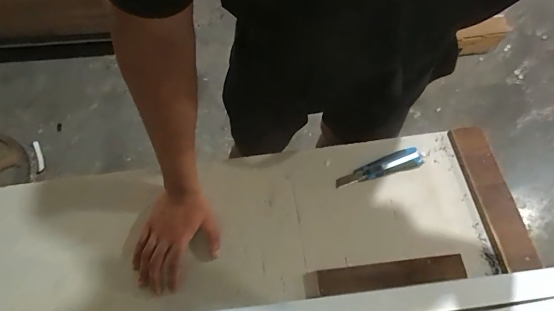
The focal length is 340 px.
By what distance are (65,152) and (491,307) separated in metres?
1.488

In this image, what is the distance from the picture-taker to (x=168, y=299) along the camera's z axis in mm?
570

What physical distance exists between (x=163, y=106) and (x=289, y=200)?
0.302 meters

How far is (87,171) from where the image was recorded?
1.408 m

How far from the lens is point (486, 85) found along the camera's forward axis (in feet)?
5.854

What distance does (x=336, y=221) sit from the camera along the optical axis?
0.650 m

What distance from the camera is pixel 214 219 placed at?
615mm

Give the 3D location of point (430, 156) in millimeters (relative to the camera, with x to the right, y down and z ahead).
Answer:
(317, 2, 710)

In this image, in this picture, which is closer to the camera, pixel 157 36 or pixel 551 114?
pixel 157 36

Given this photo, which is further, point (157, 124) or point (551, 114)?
point (551, 114)

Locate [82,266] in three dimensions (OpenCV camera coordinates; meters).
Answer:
(-0.342, 0.194, 0.605)

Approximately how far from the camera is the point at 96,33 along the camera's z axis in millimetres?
1544

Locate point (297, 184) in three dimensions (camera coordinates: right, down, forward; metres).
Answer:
(0.041, 0.057, 0.675)

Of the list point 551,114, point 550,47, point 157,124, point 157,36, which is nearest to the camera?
point 157,36

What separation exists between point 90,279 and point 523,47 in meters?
2.203

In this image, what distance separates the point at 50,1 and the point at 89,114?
46.5 cm

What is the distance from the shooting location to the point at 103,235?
0.629 m

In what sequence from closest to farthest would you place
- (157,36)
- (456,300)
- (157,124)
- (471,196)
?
(157,36)
(157,124)
(456,300)
(471,196)

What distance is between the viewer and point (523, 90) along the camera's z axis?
1.741m

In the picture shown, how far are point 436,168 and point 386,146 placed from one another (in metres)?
0.109

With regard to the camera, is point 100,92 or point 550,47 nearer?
point 100,92

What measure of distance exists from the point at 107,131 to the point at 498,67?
6.389 feet

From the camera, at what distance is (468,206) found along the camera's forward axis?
0.665m
